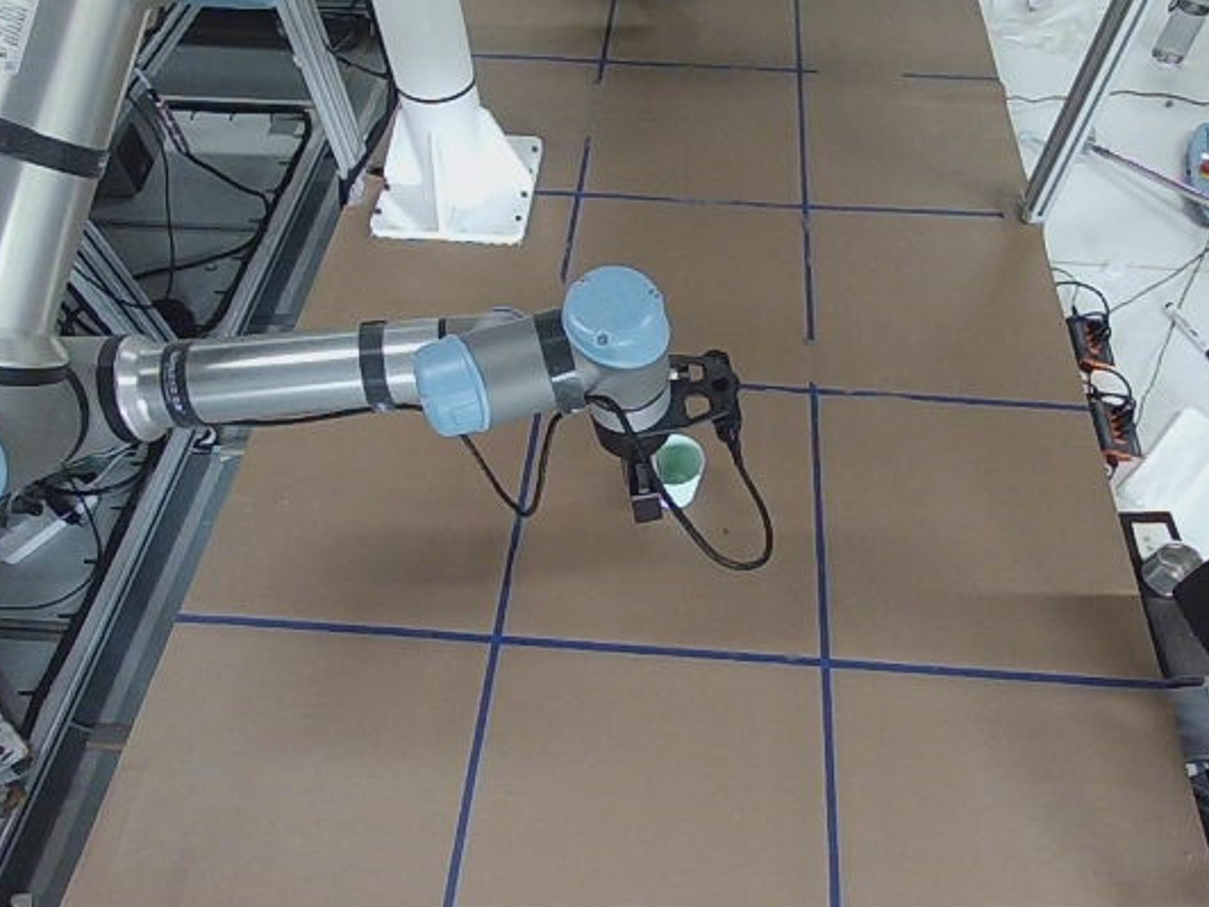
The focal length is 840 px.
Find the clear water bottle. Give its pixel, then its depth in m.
(1194, 1), 1.819 m
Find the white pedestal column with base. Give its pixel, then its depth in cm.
(455, 173), 138.3 cm
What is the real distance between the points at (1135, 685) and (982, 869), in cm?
29.0
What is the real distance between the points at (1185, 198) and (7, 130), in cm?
180.7
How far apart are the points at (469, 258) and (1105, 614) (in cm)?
106.4
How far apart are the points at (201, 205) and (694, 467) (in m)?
2.124
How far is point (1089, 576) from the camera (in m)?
1.070
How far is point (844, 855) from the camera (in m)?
0.890
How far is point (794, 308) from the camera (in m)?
1.335
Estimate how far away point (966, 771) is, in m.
0.936
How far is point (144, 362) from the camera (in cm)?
70.8
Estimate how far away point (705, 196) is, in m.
1.486
